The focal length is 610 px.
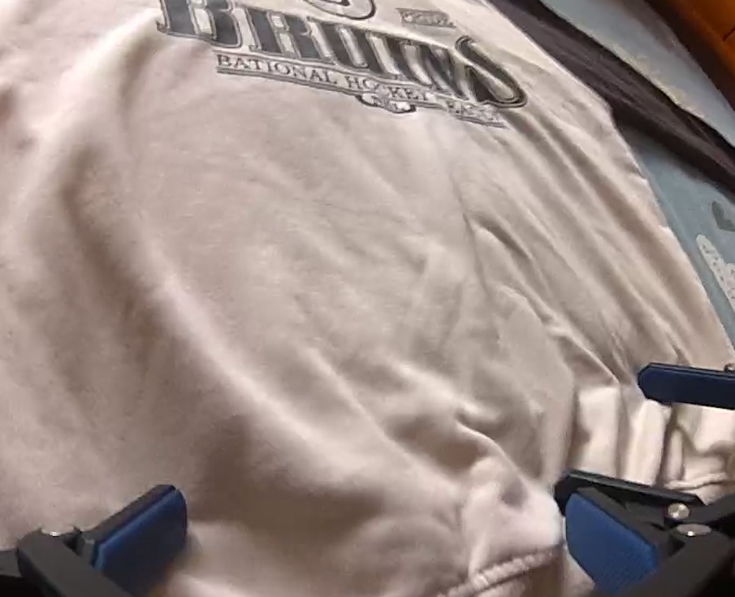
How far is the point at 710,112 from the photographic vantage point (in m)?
0.72

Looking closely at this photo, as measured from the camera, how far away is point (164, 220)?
190mm

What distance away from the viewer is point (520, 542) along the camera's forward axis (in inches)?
6.89

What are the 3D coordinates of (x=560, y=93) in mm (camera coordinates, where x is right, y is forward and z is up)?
(143, 418, 155)

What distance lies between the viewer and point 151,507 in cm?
11.8

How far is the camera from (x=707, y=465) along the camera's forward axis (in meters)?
0.26

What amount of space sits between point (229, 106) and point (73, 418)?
150mm

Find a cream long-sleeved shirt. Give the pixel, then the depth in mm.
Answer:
(255, 259), 200 mm

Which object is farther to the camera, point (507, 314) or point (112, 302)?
point (507, 314)

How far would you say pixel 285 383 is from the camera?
0.18 meters

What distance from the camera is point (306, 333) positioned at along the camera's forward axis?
19.3 cm

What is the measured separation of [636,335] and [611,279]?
33 mm

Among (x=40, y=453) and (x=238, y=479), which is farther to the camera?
(x=238, y=479)

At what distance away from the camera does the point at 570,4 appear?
2.116 ft

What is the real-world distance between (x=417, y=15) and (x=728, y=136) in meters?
0.57

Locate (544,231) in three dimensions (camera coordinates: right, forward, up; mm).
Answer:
(88, 294, 34)

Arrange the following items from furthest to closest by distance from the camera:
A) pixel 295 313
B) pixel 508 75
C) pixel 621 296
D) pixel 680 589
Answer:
1. pixel 508 75
2. pixel 621 296
3. pixel 295 313
4. pixel 680 589

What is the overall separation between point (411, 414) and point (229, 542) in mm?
75
